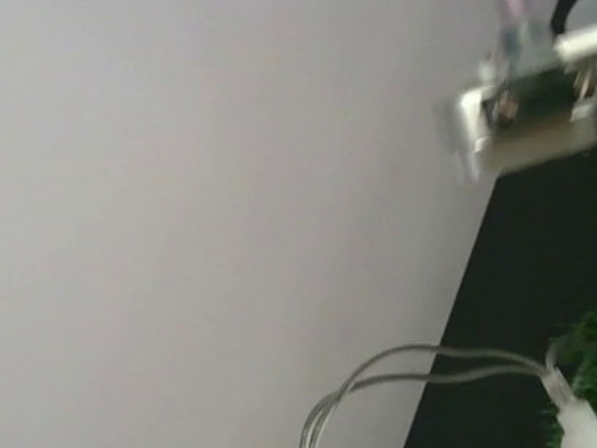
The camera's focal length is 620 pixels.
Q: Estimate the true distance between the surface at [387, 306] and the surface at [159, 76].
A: 0.380 m
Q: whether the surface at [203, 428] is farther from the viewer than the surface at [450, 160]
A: nope
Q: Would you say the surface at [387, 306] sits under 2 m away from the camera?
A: yep
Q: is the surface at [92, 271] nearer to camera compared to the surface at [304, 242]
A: yep
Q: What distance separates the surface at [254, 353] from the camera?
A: 0.693 m
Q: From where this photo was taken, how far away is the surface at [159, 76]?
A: 0.663 m
